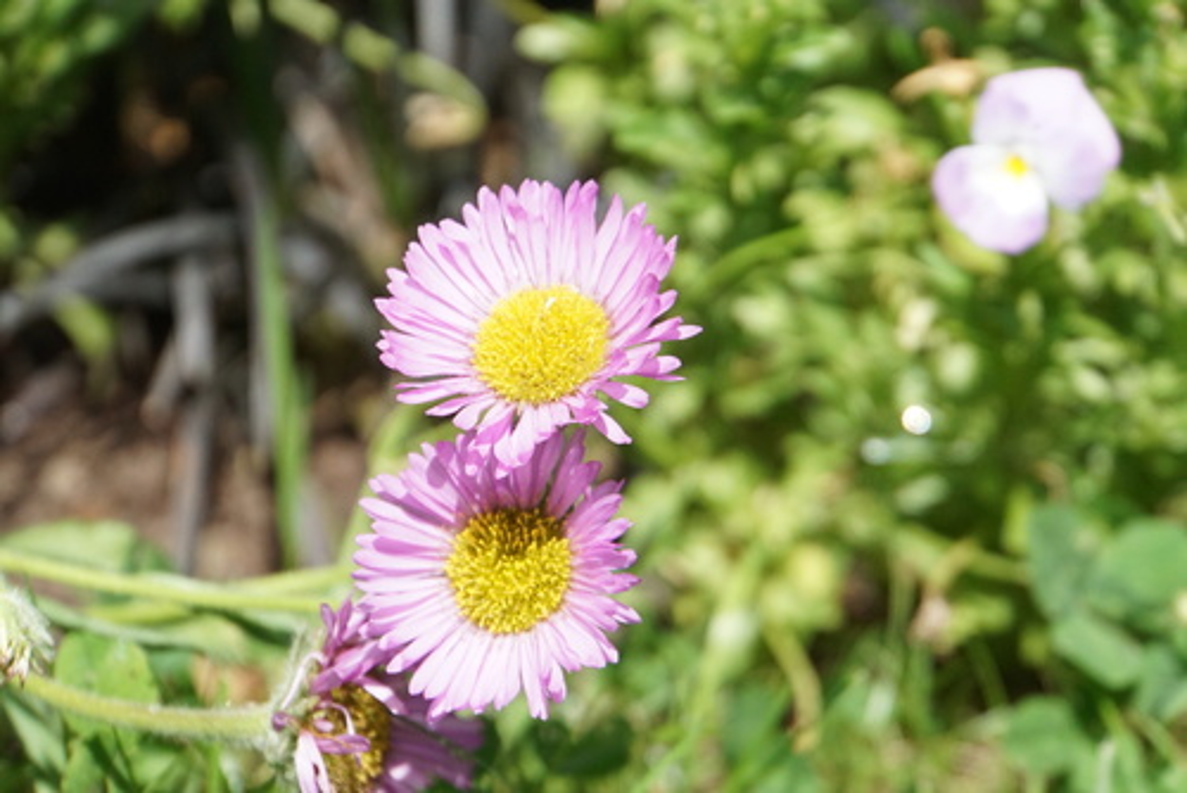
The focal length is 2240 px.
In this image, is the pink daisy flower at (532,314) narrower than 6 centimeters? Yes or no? Yes.
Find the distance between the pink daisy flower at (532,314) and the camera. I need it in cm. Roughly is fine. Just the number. 25
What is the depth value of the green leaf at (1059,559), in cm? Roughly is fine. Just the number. 31
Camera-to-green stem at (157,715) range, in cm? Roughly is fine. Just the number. 24
